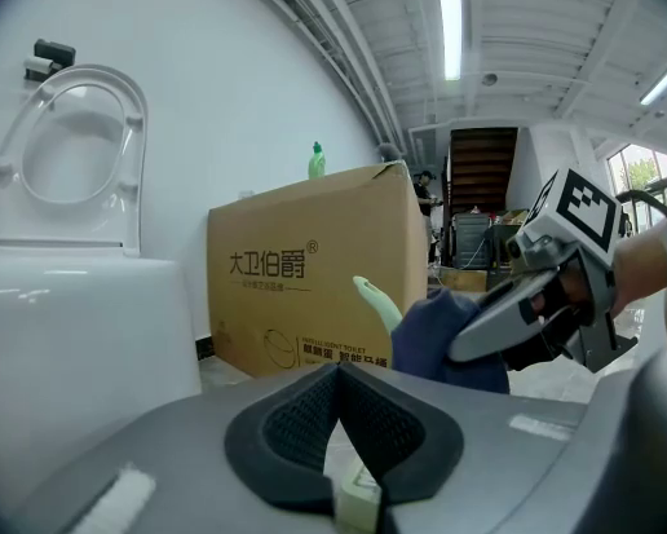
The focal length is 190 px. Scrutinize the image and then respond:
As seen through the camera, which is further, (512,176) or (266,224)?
(512,176)

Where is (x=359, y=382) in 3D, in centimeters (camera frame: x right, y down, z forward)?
(1.2, 5.5, 8.4)

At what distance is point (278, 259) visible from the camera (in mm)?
539

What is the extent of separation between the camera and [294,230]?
1.678 ft

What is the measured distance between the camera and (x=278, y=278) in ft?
1.78

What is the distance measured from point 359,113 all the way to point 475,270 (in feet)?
9.25

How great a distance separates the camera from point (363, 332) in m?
0.43

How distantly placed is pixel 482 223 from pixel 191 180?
10.780ft

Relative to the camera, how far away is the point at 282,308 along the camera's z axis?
541 millimetres

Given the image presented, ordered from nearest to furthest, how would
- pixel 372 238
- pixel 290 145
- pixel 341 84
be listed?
pixel 372 238
pixel 290 145
pixel 341 84

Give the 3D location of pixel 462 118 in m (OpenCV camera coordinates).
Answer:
(1.968, -2.303, 2.229)

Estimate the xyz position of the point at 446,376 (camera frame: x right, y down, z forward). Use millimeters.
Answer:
(86, 85, 126)

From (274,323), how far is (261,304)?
75 mm

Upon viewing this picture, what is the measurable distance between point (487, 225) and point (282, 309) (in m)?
3.10

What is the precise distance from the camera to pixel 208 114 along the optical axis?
677mm

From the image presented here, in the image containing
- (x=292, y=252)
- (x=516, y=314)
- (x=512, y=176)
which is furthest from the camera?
(x=512, y=176)

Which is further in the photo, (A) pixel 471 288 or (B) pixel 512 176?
(B) pixel 512 176

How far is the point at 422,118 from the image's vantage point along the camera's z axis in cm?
260.4

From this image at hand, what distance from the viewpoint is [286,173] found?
1.20 metres

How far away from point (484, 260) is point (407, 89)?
2685 mm

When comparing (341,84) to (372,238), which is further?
(341,84)

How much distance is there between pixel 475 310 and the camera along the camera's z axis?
13.6cm

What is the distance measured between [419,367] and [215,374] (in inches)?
31.40
